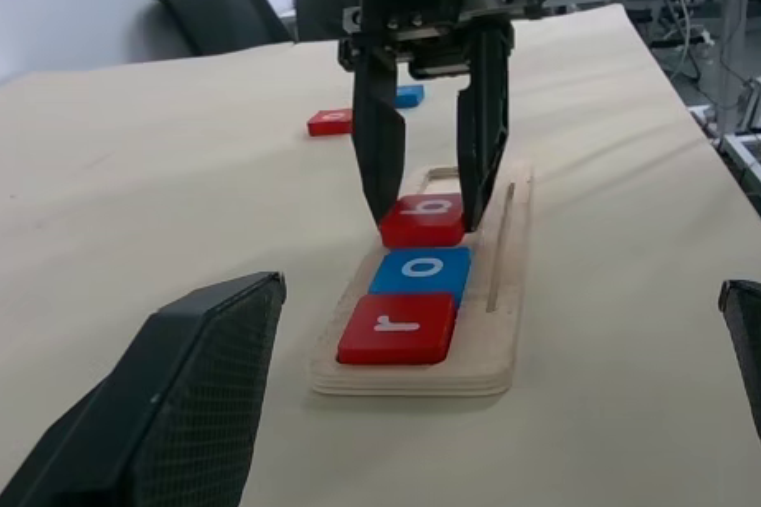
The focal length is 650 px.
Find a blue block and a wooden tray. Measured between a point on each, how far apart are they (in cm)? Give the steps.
Blue block: pixel (430, 270), depth ≈ 21.5 cm
Wooden tray: pixel (478, 366), depth ≈ 17.5 cm
Gap in the image plane ≈ 2.9 cm
Depth gap = 21.5 - 17.5 = 4.0 cm
Straight-line distance = √(gap in the image plane² + depth gap²) = √(2.9² + 4.0²) = 4.9 cm
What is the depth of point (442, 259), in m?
0.219
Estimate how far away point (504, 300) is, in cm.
20.2
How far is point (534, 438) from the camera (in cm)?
15.9
